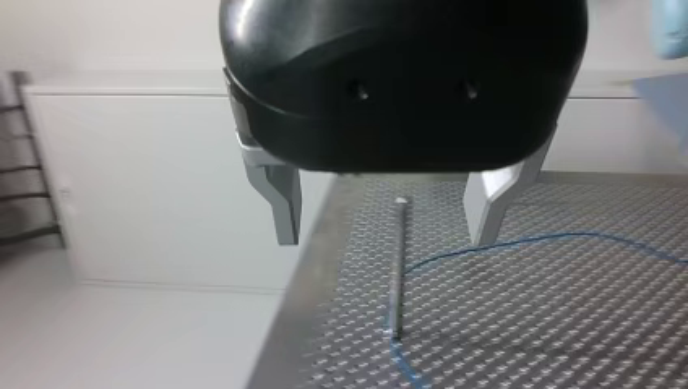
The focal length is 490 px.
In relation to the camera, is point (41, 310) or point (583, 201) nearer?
point (583, 201)

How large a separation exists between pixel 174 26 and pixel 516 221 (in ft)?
4.230

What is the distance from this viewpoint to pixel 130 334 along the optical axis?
1.528 metres

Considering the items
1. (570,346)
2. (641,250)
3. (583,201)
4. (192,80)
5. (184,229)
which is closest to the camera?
(570,346)

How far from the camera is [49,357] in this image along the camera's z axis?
1.439 metres

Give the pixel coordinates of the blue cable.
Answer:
[567,235]

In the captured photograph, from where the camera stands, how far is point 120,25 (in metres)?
1.574

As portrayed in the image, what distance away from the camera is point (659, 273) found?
607 mm

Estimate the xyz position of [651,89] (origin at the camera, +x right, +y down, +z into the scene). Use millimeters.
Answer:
(754, -300, 1234)

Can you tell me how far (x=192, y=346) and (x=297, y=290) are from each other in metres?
1.029

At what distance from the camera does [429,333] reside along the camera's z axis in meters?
0.514

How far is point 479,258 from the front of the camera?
0.642 m

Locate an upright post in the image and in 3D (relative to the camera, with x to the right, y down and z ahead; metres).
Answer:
(396, 274), at (0.046, 0.063, 0.478)

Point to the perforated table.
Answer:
[567,341]

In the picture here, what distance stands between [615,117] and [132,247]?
5.000ft

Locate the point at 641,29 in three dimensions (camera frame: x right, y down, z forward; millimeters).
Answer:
(790, -488, 1335)

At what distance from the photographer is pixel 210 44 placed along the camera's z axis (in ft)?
5.126

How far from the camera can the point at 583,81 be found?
4.362 ft

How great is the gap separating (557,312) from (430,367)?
0.172 m

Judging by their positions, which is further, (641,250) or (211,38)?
(211,38)
